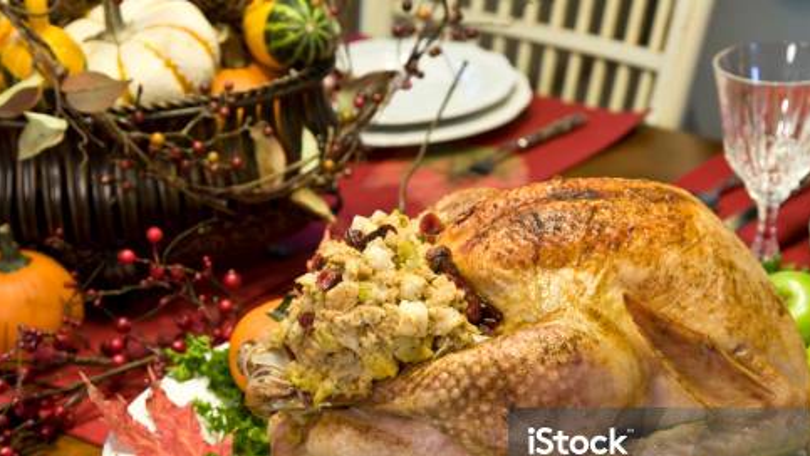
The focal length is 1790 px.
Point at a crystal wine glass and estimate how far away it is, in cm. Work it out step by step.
Pixel: (775, 121)
Opposite edges: (762, 259), (782, 42)
Span in pixels = √((782 - 762)² + (259 - 42)²) = 218 px
Actual span ≈ 17.5 cm
Distance = focal length × actual span / span in pixels = 1790 × 17.5 / 218 = 143.7 cm
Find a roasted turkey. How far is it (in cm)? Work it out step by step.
Pixel: (565, 334)
Opposite edges: (274, 445), (762, 269)
Span in pixels = √((762 - 274)² + (445 - 269)²) = 519 px
Actual span ≈ 31.5 cm
Distance = focal length × actual span / span in pixels = 1790 × 31.5 / 519 = 108.6 cm
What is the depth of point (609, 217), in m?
1.100
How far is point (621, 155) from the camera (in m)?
1.696
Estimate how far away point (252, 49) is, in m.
1.458
